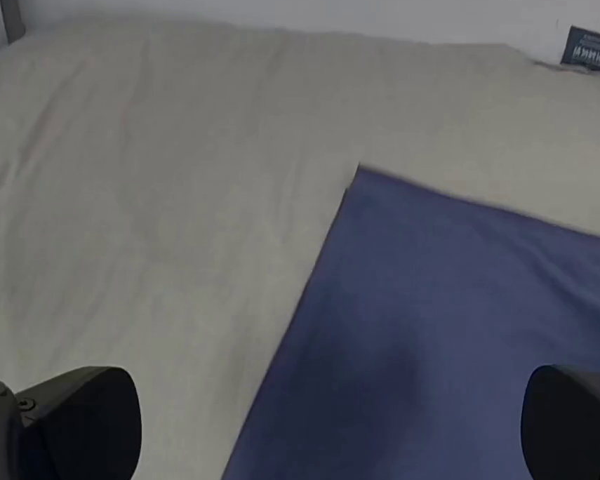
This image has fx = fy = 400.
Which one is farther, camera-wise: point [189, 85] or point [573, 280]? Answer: point [189, 85]
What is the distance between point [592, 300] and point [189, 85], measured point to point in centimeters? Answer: 68.2 cm
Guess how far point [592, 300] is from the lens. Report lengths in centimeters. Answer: 34.6 cm
